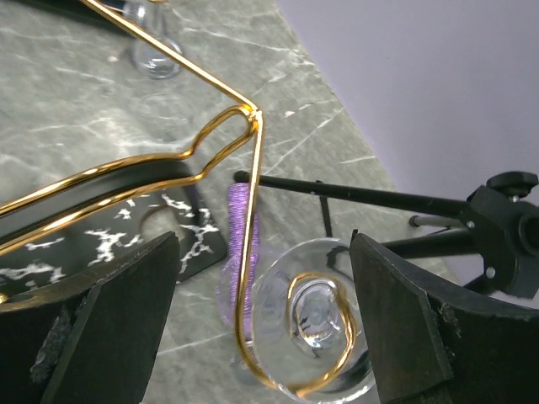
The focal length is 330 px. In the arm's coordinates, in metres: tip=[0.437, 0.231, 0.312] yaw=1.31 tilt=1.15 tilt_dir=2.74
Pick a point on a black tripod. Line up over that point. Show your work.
Black tripod: at (493, 225)
Where the gripper would land: (206, 271)
Error right in the picture ≈ 0.139 m
Error up in the picture ≈ 0.014 m
Picture right, in the arm's axes = (cos(yaw), sin(yaw)) = (cos(1.31), sin(1.31)) = (0.258, 0.966)
Picture up, in the arm's axes = (-sin(yaw), cos(yaw)) = (-0.966, 0.258)
Move = error right * picture right + error up * picture up = 0.139 * (0.258, 0.966) + 0.014 * (-0.966, 0.258) = (0.022, 0.138) m
Goal = tip + move = (0.437, 0.231) + (0.022, 0.138) = (0.459, 0.369) m
Distance to move = sqrt(0.022^2 + 0.138^2) = 0.140 m
Lined up to begin with (within 0.02 m)? 0.140 >= 0.02, so no
